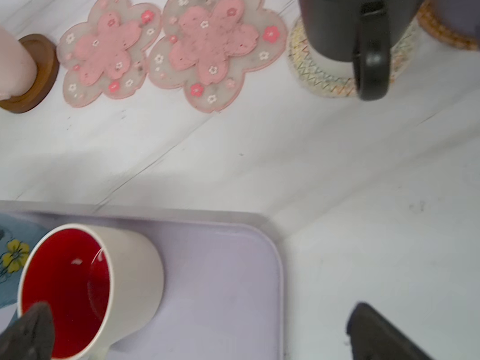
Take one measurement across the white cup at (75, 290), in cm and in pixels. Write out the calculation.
Physical span ≈ 9.2 cm
Endpoints: (32, 251), (124, 336)
Span in the image = √((124 - 32)² + (336 - 251)²) = 125 px
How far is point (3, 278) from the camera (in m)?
0.236
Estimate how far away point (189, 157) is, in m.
0.298
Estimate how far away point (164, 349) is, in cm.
25.4
